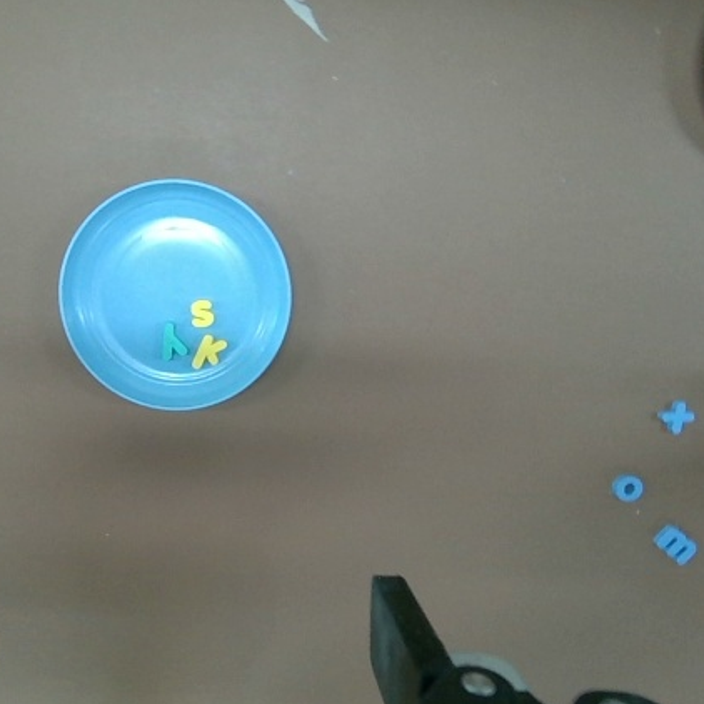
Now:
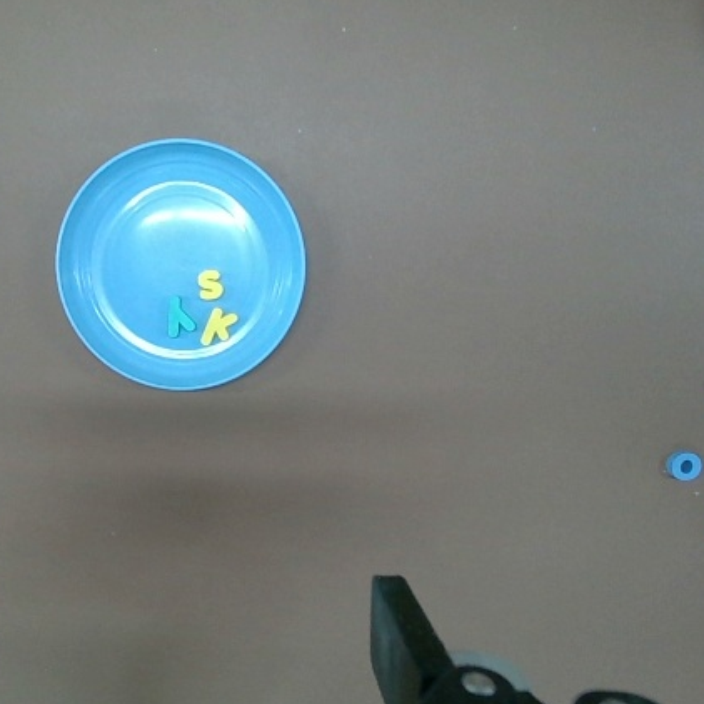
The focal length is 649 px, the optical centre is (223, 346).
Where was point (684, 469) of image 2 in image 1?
[627, 491]
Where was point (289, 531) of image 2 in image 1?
[268, 537]
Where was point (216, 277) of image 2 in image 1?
[208, 307]
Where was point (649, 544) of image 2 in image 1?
[593, 556]
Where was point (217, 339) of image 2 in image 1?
[208, 364]
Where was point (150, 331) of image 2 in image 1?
[146, 354]
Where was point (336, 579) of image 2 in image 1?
[309, 581]
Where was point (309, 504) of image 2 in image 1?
[287, 514]
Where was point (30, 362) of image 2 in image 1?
[33, 379]
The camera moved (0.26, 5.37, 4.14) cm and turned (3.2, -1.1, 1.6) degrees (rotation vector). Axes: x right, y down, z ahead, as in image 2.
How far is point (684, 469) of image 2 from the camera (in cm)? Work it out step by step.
Match in image 1: (627, 491)
Lens distortion: small
Without the rotation = (627, 491) rotated by (-3.2, 1.1, -1.6) degrees = (655, 520)
Disparity in y = 520 − 469 = 51 px
Pixels from centre = 520 − 346 = 174 px
Depth = (focal length × move down − pixels from centre × move ahead) ÷ disparity = (649 × 5.37 − 174 × 4.14) ÷ 51 = (3485.13 − 720.36) ÷ 51 = 2764.77 ÷ 51 = 54.2 cm
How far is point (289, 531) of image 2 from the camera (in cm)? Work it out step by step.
Match in image 1: (268, 537)
Lens distortion: small
Without the rotation = (268, 537) rotated by (-3.2, 1.1, -1.6) degrees = (287, 576)
Disparity in y = 576 − 531 = 45 px
Pixels from centre = 576 − 346 = 230 px
Depth = (focal length × move down − pixels from centre × move ahead) ÷ disparity = (649 × 5.37 − 230 × 4.14) ÷ 45 = (3485.13 − 952.2) ÷ 45 = 2532.93 ÷ 45 = 56.3 cm
